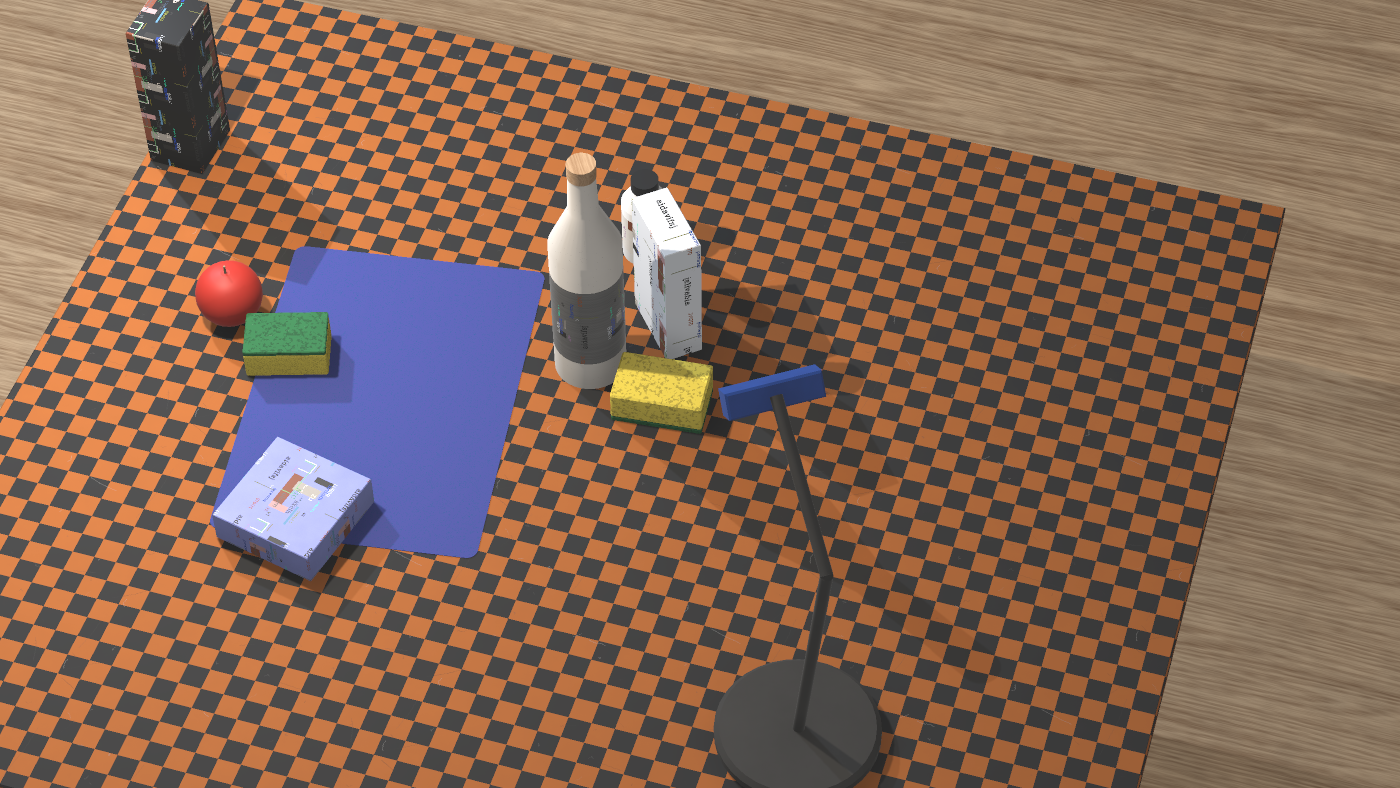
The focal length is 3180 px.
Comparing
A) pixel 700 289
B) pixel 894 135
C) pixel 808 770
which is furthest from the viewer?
pixel 894 135

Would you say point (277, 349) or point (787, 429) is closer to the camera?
point (787, 429)

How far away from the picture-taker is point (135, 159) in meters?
4.656

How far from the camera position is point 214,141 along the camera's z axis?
355.1cm

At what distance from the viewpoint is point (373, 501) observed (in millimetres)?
3242

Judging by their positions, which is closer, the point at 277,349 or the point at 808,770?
the point at 808,770

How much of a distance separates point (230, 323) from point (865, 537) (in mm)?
718

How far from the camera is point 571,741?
3.057 meters

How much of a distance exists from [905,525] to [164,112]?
3.107 ft

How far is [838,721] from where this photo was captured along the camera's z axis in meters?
3.048

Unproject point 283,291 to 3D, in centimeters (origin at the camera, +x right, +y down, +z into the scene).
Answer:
(-44.9, -11.1, 342.9)

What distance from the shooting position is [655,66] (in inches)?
187.92

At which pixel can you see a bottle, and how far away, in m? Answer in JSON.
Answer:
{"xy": [586, 283], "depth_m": 3.212}

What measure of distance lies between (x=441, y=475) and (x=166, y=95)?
1.810ft

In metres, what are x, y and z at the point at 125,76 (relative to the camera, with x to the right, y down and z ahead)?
(-0.862, -0.476, 4.767)

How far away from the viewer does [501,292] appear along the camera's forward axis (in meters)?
3.427

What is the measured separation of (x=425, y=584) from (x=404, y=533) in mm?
68

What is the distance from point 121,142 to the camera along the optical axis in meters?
4.678
